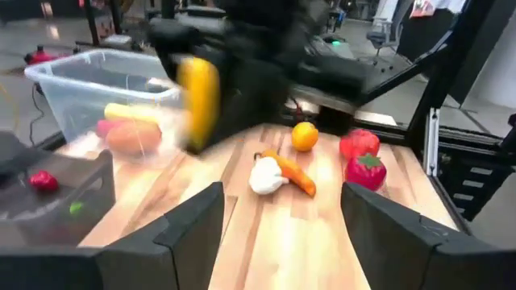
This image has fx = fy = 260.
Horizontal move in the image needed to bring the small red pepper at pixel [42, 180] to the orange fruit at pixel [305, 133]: right.
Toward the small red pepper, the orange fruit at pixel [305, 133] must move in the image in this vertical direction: down.
